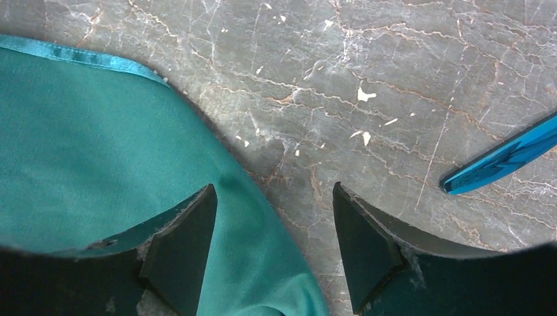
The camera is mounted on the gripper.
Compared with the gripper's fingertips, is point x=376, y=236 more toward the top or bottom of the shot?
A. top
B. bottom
B.
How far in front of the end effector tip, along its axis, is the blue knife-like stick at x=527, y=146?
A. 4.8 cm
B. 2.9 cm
B.
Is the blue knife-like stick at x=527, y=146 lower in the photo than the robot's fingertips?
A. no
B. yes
A.
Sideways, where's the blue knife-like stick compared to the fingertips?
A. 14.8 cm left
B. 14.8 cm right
B.
